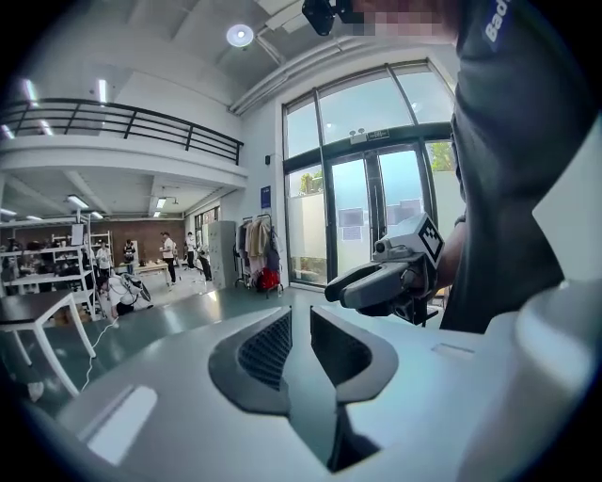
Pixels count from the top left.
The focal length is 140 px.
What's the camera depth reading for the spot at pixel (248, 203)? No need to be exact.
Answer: 312 centimetres
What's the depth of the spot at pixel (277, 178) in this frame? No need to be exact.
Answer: 270 centimetres
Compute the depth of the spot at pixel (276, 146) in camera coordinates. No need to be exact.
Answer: 266 centimetres
